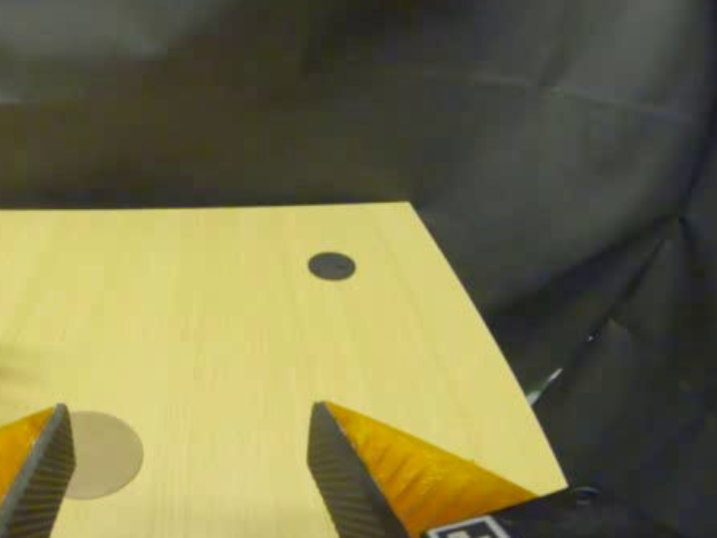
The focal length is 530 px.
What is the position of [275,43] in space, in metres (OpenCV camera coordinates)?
(-0.082, -0.285, 0.524)

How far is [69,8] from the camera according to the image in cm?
44.7

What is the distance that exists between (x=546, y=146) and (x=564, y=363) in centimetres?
45.4

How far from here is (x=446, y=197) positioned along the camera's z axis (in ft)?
2.27

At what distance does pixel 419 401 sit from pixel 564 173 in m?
0.43

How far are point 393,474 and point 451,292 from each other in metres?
0.43

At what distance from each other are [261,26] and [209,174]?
226 mm

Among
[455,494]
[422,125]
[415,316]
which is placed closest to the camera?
[455,494]

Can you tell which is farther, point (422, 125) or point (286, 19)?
point (422, 125)

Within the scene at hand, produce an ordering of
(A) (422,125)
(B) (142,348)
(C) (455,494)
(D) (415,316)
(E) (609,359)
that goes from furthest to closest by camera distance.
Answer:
(E) (609,359) > (A) (422,125) > (D) (415,316) > (B) (142,348) > (C) (455,494)

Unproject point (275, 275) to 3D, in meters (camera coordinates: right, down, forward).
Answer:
(-0.085, 0.008, 0.527)

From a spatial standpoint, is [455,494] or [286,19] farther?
[286,19]

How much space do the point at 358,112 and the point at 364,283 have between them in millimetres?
237

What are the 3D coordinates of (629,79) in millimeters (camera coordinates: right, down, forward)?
(390, -255, 585)

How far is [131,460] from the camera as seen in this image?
0.31 meters

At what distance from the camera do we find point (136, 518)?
0.911 ft

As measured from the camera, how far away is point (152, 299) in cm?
46.4

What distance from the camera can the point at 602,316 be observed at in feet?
2.60

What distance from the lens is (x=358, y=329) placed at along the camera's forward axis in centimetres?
47.6

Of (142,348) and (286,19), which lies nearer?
(142,348)

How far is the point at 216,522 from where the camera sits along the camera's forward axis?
0.952 feet

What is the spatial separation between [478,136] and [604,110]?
190 mm

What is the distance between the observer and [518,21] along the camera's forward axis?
1.777 feet
